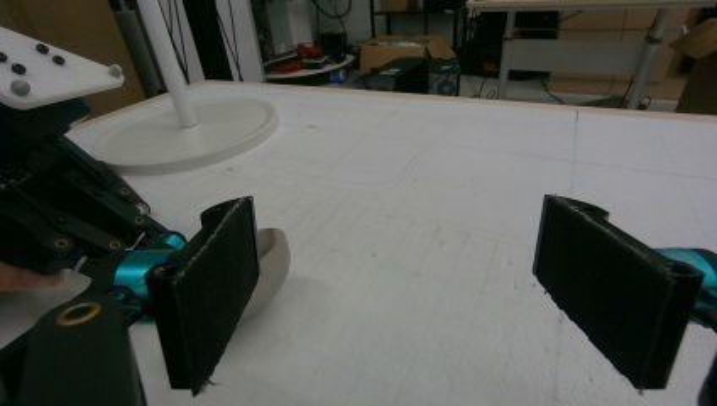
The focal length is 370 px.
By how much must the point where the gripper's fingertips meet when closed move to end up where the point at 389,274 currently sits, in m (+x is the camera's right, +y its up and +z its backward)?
(0.010, -0.035, -0.108)

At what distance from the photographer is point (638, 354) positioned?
0.220ft

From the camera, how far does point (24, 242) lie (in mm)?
167

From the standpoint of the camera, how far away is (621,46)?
1.568 meters

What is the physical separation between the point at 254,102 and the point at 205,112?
0.064 meters

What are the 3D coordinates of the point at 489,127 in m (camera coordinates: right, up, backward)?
(0.139, 0.080, -0.390)

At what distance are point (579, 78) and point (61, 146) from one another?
105.91 inches

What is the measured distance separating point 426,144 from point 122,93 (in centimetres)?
216.1

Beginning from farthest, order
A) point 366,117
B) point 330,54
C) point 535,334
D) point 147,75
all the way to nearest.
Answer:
point 330,54, point 147,75, point 366,117, point 535,334

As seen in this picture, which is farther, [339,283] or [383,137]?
[383,137]

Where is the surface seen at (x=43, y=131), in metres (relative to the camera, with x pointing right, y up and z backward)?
(-0.153, 0.035, -0.176)

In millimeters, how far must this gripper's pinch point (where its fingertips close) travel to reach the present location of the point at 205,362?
61

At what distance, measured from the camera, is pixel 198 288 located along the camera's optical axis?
0.069 meters

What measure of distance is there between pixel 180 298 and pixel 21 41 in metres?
0.184

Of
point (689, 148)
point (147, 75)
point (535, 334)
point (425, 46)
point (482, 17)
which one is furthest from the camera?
point (482, 17)

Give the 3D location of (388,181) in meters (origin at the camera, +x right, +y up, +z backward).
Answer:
(0.025, 0.018, -0.312)

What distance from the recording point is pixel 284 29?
118.76 inches

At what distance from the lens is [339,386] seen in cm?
16.5

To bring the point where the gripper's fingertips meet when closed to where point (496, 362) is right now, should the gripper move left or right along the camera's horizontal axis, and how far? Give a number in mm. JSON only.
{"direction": "right", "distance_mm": 55}

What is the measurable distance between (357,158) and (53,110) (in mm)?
229

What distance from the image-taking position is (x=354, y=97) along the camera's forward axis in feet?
1.700

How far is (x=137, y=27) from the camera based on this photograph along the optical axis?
1.953 m

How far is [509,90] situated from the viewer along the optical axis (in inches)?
98.05

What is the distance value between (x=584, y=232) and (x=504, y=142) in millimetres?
297

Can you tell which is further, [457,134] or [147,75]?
[147,75]

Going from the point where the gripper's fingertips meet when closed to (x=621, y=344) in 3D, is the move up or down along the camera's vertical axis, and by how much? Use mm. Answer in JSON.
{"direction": "down", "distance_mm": 19}
